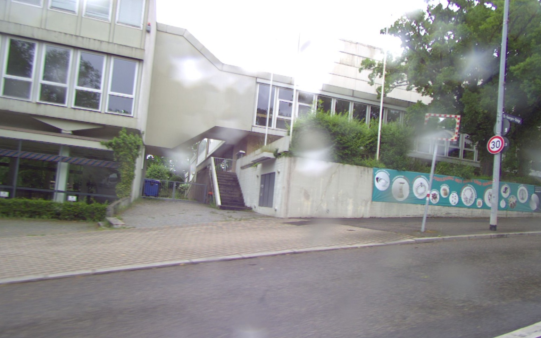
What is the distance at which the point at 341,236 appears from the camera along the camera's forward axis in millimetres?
9187

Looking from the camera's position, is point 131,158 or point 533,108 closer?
point 131,158

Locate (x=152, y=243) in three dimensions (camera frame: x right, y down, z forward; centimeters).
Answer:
(-257, 157, 729)

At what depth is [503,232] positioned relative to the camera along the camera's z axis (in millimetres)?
11326

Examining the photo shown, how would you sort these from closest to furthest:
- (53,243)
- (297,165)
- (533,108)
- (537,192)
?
(53,243) < (297,165) < (533,108) < (537,192)

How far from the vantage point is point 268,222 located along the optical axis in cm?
1135

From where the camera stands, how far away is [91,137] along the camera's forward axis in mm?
15781

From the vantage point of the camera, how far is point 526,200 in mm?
19501

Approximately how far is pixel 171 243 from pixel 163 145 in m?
16.6

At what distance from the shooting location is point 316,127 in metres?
14.7

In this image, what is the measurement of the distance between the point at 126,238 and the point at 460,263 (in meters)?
7.11

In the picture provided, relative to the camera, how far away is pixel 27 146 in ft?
60.3

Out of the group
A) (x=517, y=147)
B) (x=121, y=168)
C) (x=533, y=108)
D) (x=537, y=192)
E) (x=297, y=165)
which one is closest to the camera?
(x=297, y=165)

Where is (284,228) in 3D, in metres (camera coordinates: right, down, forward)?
(0.42, 1.70, 10.05)

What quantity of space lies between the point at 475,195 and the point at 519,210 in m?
3.44

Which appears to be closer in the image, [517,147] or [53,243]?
[53,243]

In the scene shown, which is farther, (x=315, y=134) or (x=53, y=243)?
(x=315, y=134)

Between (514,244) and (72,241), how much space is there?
1094 cm

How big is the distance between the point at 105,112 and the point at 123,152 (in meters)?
2.10

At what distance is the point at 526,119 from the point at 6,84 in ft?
84.4

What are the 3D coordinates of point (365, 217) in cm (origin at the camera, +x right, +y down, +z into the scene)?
(398, 198, 1451)

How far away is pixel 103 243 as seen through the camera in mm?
7075

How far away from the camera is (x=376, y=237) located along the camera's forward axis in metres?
9.07
